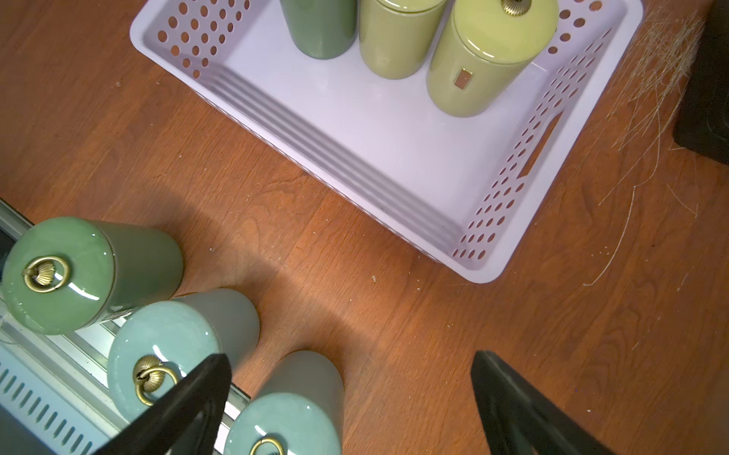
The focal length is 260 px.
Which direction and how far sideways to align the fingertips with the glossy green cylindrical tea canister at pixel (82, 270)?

188 millimetres left

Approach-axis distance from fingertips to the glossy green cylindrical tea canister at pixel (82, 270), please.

approximately 80 millimetres

